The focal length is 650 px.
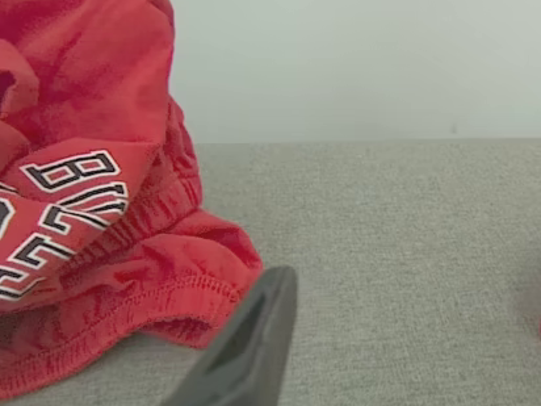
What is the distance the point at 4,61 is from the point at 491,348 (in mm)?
185

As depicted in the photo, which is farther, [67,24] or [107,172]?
[67,24]

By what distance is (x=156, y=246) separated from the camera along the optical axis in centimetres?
23.3

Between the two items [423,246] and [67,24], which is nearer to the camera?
[67,24]

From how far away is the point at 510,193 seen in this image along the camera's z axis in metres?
0.315

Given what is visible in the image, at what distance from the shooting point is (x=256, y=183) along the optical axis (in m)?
0.342

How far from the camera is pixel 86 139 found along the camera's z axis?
0.221 metres

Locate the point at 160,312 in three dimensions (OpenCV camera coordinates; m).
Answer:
(-0.034, 0.036, 0.219)

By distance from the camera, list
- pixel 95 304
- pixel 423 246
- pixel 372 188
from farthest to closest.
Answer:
pixel 372 188, pixel 423 246, pixel 95 304

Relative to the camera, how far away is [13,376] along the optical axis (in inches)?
8.83

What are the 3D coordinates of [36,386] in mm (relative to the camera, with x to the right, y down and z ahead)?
(-74, 60, 224)

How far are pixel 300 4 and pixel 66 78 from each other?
0.298 metres

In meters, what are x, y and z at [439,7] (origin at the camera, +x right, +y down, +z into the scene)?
(0.136, -0.161, 0.509)

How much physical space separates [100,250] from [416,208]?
0.147 meters

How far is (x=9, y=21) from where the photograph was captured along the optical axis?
0.855ft

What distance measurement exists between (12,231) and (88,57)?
81mm

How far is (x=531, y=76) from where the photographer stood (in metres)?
0.538

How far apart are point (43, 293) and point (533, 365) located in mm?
160

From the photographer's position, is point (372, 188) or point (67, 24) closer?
point (67, 24)

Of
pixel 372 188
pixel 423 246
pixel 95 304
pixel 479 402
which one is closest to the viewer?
pixel 479 402

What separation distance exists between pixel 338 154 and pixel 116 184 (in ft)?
0.602

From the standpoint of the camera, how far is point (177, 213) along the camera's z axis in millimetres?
255

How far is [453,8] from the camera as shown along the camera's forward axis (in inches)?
20.09
